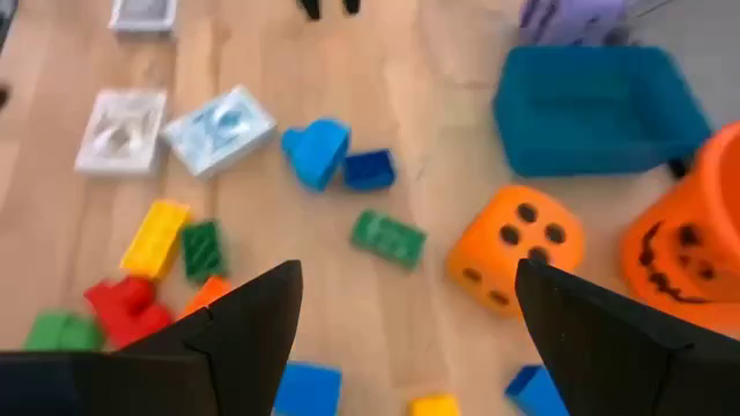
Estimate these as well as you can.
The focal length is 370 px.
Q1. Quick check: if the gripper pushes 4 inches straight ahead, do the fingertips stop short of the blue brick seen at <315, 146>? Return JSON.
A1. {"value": true}

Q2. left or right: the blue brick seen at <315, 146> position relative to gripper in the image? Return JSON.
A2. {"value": "left"}

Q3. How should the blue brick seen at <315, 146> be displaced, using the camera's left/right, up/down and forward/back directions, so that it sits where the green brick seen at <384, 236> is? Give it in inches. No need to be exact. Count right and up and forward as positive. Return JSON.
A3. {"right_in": 3, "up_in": -3, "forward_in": -1}

